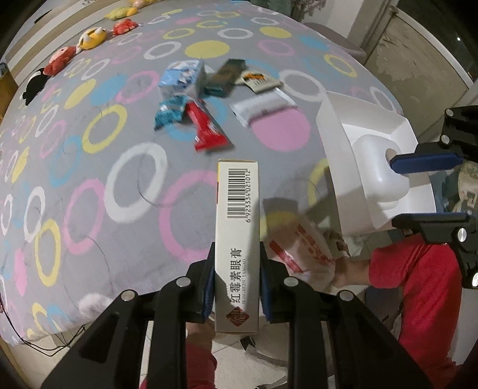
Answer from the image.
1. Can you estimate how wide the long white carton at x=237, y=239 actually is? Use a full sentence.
The real width of the long white carton at x=237, y=239 is roughly 0.023 metres.
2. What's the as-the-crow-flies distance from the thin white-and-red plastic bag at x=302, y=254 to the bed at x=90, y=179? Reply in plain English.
Straight-line distance, the thin white-and-red plastic bag at x=302, y=254 to the bed at x=90, y=179: 0.592 metres.
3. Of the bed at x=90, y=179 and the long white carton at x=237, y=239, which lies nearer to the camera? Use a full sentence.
Checking the bed at x=90, y=179 against the long white carton at x=237, y=239, the one with less depth is the long white carton.
